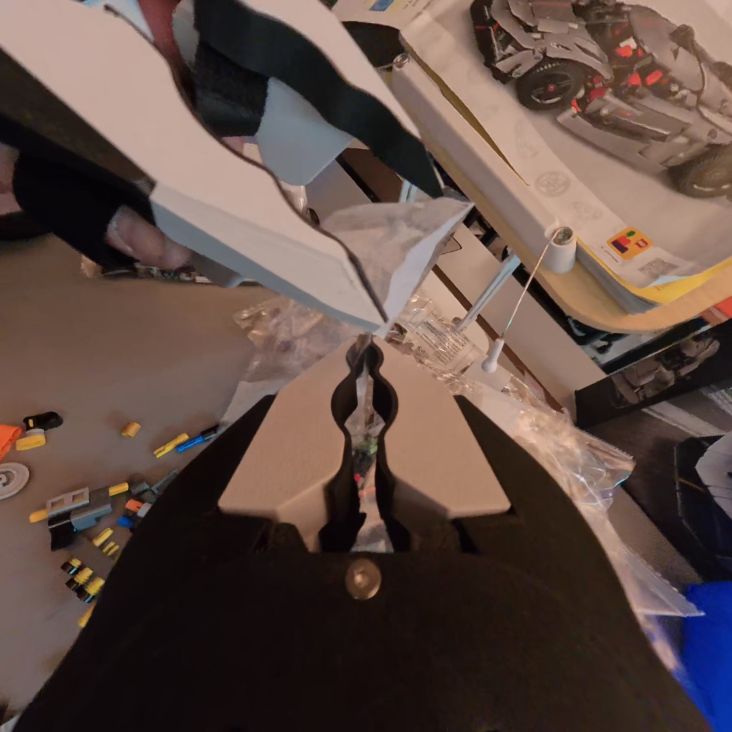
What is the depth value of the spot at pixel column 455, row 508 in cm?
6.4 centimetres
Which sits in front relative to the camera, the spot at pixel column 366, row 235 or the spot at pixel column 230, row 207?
The spot at pixel column 230, row 207
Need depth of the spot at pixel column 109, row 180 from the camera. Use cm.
6.4 centimetres
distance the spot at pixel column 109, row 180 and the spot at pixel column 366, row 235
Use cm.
7.9 centimetres
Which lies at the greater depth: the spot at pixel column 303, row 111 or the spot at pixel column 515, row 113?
The spot at pixel column 515, row 113
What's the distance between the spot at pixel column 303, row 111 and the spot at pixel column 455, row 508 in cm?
14.0 centimetres
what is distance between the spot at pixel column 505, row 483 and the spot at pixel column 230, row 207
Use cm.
8.9 centimetres
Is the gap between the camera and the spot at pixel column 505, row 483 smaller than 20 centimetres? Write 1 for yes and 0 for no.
1
